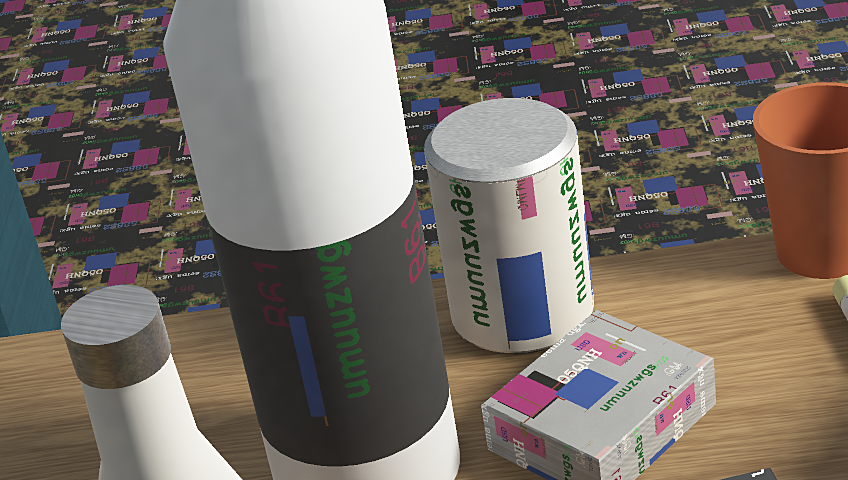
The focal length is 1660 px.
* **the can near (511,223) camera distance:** 0.783 m
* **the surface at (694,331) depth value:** 0.828 m
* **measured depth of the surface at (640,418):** 0.736 m
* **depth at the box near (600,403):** 0.748 m
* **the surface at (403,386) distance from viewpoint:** 0.709 m
